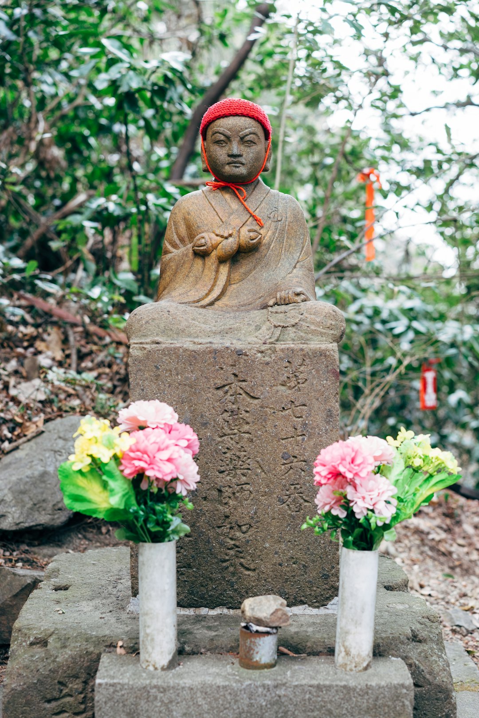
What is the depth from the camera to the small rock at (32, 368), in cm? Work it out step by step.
Opposite edges: (28, 356), (35, 378)
Physical size across the line of sight ≈ 16.5 cm
Size in pixels = √((35 - 28)² + (378 - 356)²) = 23 px
Focal length ≈ 690 px
Distance = focal length × physical size / size in pixels = 690 × 16.5 / 23 = 495.0 cm
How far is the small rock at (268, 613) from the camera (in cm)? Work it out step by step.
Opposite edges: (241, 612), (288, 610)
Physical size across the line of sight ≈ 15.5 cm
Size in pixels = √((288 - 241)² + (612 - 610)²) = 47 px
Distance = focal length × physical size / size in pixels = 690 × 15.5 / 47 = 227.6 cm
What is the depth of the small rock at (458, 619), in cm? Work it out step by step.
Opposite edges: (444, 613), (477, 624)
Physical size across the line of sight ≈ 20.2 cm
Size in pixels = √((477 - 444)² + (624 - 613)²) = 35 px
Distance = focal length × physical size / size in pixels = 690 × 20.2 / 35 = 398.2 cm
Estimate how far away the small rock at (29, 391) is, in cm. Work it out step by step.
Opposite edges: (9, 392), (47, 389)
Physical size across the line of sight ≈ 26.9 cm
Size in pixels = √((47 - 9)² + (392 - 389)²) = 38 px
Distance = focal length × physical size / size in pixels = 690 × 26.9 / 38 = 488.4 cm
